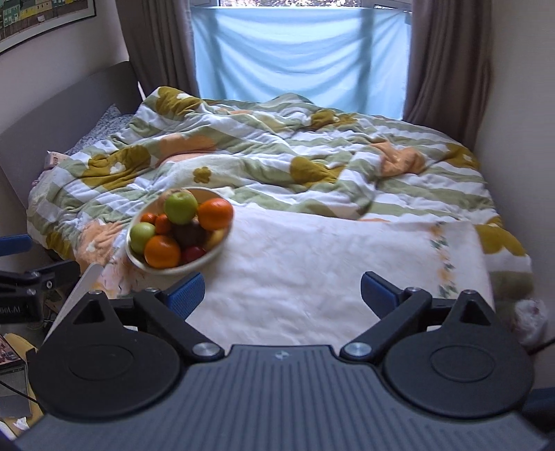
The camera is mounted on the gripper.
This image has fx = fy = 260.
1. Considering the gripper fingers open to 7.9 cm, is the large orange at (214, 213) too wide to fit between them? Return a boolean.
False
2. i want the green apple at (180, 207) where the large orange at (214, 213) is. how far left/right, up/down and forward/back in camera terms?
5.1 cm right, then 0.9 cm down, then 1.0 cm forward
